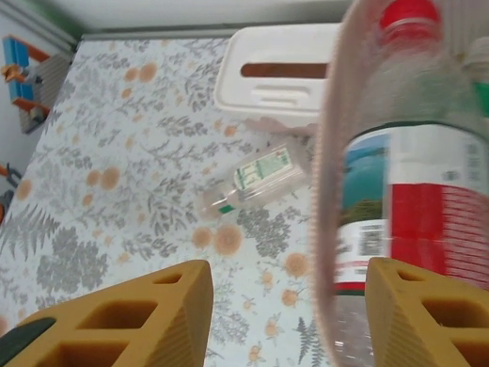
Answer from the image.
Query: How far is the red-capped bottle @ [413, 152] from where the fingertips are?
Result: About 75 mm straight-line.
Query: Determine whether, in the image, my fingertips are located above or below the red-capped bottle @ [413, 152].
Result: In the image, the fingertips are below the red-capped bottle @ [413, 152].
